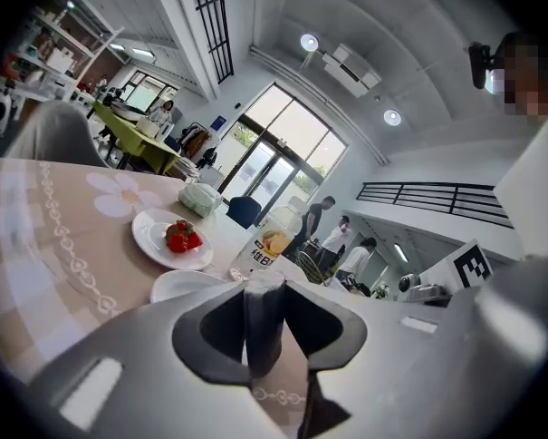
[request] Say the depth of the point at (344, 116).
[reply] 3.47 m
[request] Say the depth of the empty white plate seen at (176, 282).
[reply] 0.14 m
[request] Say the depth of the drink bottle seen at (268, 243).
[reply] 0.23 m
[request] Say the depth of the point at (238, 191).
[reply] 4.11 m
